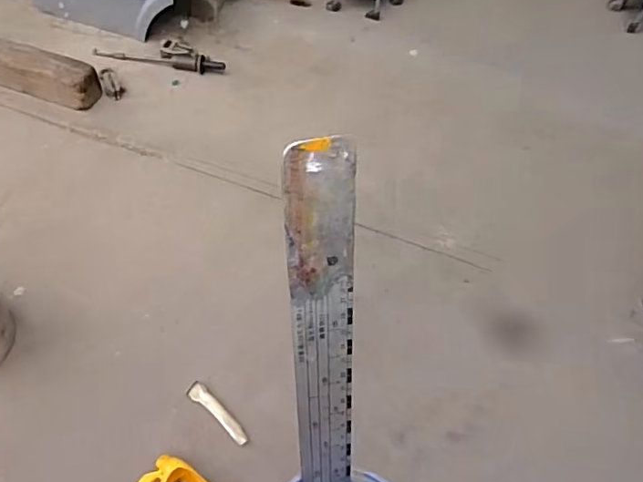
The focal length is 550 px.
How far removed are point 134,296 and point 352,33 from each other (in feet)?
4.611

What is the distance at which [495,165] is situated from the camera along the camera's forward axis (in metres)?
2.048

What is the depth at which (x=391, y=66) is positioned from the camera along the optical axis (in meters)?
2.320

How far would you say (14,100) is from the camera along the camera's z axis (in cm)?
199.1

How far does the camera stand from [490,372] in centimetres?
159.1

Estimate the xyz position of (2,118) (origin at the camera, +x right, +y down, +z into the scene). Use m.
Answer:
(-1.206, -0.468, 1.933)

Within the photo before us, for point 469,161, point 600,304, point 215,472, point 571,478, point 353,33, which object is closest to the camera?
point 215,472

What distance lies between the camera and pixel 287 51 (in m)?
2.346

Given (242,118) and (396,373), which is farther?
(242,118)

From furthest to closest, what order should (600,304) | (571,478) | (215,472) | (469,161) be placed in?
(469,161)
(600,304)
(571,478)
(215,472)

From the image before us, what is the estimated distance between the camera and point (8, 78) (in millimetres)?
2020

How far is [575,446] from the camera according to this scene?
1.526m

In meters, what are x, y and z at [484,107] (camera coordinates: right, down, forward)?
(0.572, -0.475, 2.212)

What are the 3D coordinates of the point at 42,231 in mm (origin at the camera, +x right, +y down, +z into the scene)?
(-910, -34, 1659)

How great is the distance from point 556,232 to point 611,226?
0.511 ft

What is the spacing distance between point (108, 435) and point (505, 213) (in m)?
1.448

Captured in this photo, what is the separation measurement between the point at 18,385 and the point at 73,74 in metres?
1.181

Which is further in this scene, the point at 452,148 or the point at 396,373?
the point at 452,148

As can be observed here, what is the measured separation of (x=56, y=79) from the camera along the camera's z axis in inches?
77.31

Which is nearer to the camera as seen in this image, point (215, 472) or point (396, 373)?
point (215, 472)

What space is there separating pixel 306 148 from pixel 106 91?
6.980 ft

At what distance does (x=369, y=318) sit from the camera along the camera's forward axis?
5.413 feet

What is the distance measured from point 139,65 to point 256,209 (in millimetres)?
955
